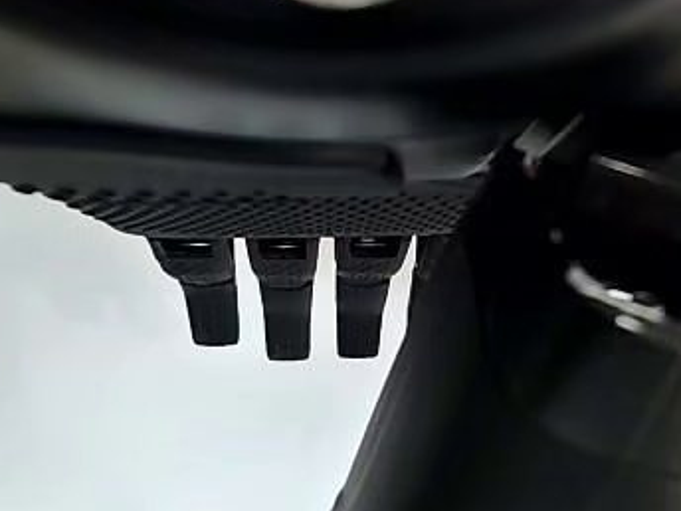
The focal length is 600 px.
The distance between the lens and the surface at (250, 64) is 2 in.
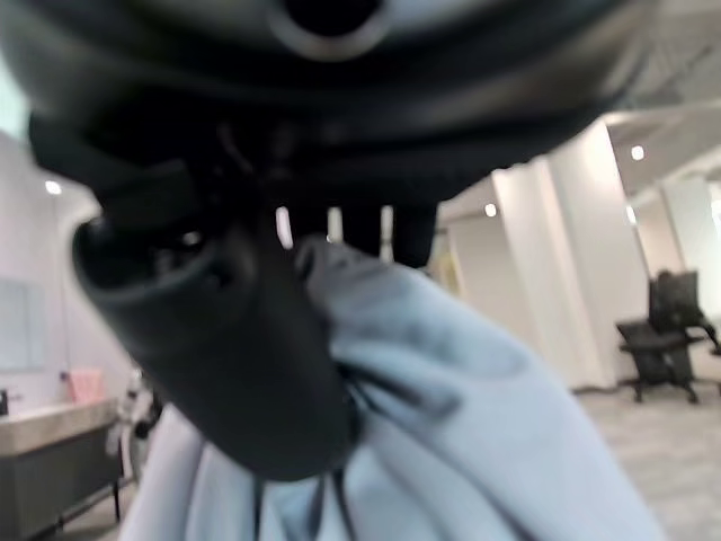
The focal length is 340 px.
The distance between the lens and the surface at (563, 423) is 3 in.
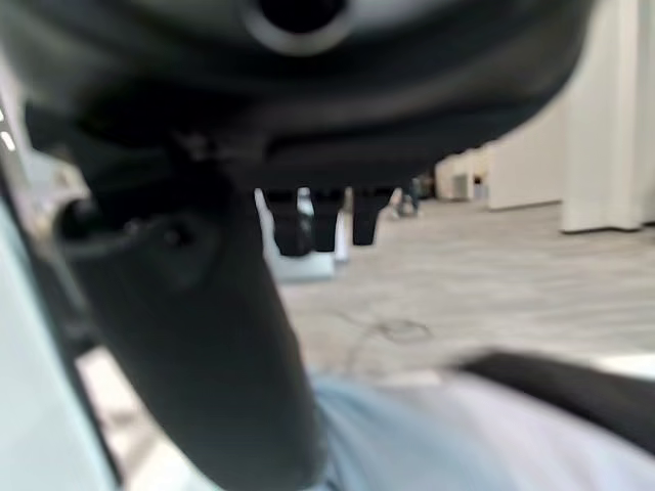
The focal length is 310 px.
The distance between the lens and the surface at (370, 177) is 3 in.
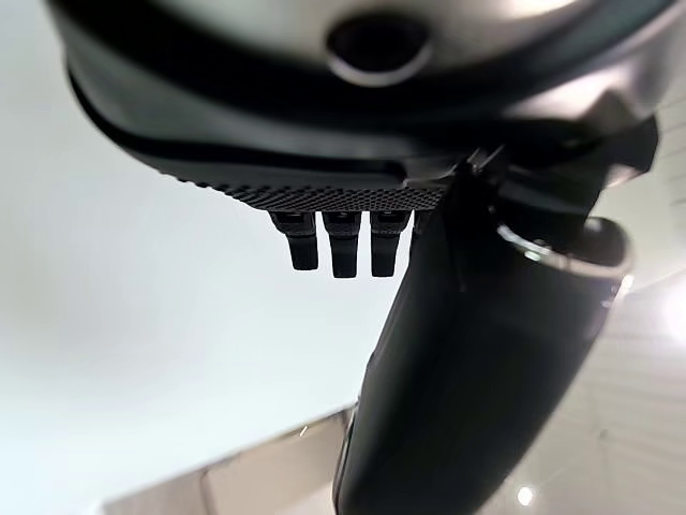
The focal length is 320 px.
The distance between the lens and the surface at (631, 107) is 2 in.
